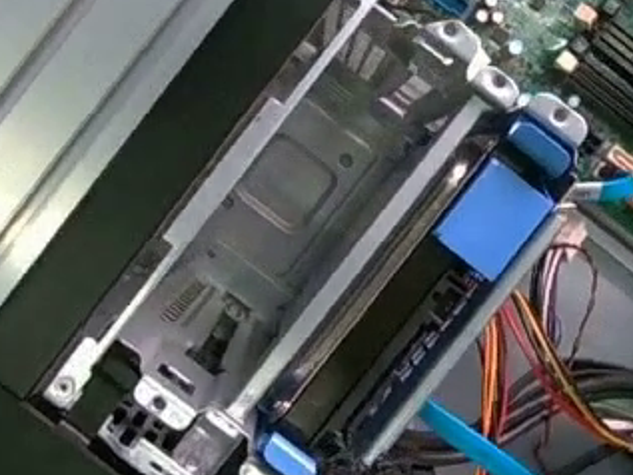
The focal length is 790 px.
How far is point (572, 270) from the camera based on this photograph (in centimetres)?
35.9

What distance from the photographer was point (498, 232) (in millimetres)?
208

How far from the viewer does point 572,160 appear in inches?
8.15

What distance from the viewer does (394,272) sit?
0.214m

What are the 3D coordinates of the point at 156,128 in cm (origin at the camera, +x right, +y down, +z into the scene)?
(-3.8, -2.6, 18.8)

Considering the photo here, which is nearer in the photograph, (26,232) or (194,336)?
(194,336)

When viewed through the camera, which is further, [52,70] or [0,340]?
[52,70]

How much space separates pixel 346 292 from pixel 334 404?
0.099 feet

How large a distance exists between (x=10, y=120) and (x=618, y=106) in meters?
0.272

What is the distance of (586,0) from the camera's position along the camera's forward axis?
339mm

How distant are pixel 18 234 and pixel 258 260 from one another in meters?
0.113

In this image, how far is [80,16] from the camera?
35.6cm

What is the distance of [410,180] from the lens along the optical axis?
0.689 feet

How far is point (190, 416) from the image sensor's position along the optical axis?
0.695 ft

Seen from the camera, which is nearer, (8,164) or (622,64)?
(622,64)

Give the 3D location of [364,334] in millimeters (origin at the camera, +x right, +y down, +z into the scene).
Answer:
(13, 26, 216)

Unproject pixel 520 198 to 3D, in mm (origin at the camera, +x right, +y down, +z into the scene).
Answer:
(53, -10, 207)

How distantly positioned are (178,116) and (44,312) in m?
0.058

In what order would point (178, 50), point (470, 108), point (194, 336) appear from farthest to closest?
point (178, 50)
point (194, 336)
point (470, 108)

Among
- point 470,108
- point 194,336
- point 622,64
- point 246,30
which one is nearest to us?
point 246,30

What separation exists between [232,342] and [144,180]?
0.367 feet

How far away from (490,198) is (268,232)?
0.170m

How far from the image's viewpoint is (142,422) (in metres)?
0.210
